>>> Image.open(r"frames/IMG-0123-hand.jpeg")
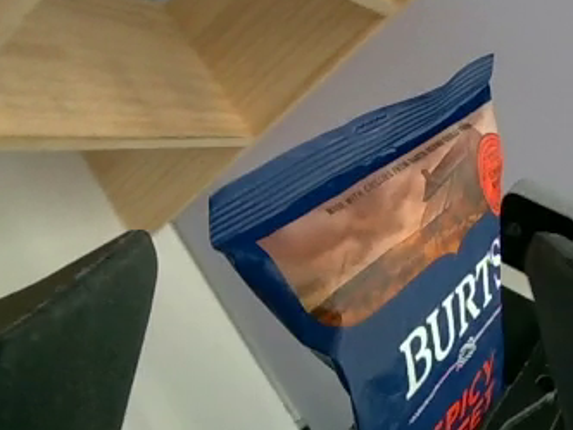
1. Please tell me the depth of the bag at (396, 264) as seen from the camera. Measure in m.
0.183 m
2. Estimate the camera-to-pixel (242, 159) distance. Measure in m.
0.953 m
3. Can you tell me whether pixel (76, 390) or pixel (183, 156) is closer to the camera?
pixel (76, 390)
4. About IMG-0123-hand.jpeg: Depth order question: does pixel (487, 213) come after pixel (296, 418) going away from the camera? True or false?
false
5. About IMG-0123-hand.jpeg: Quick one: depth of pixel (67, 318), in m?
0.110 m
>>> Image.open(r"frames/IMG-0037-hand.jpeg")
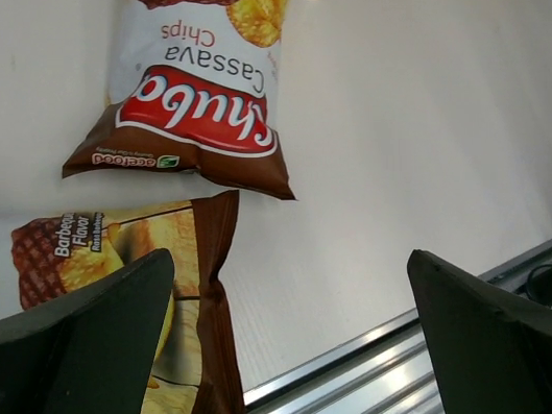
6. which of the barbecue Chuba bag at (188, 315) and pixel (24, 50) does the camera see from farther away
pixel (24, 50)
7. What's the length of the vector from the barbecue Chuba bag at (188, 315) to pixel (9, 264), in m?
0.105 m
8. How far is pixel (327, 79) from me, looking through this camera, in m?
0.438 m
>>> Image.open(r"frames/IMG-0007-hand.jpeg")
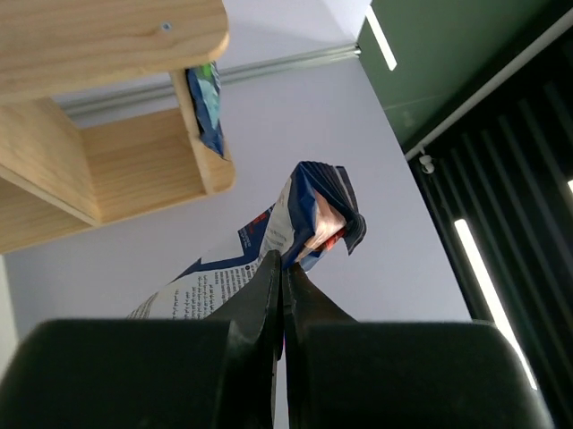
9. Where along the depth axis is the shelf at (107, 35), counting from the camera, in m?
0.307 m
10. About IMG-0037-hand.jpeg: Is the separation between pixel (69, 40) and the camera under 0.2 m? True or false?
false
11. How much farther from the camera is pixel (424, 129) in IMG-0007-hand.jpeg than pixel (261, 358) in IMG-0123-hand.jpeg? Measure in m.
1.438 m
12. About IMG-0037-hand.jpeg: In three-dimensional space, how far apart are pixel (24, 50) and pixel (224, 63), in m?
0.172 m
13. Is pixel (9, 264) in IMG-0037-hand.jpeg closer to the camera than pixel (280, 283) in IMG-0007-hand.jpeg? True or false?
false
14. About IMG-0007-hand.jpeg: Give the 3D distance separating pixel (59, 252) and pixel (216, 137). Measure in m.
0.520 m
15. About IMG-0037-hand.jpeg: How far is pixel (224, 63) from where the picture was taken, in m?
0.314 m
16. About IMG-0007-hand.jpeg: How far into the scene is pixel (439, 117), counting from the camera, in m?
2.197 m
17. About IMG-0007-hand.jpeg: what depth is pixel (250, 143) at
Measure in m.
0.880 m
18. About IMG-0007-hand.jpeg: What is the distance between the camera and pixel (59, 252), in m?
0.766 m
